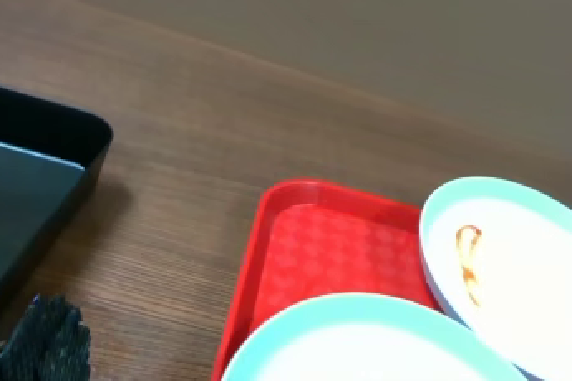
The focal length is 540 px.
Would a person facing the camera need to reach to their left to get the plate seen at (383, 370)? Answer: Yes.
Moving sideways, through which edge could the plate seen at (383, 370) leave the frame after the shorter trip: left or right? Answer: Right.
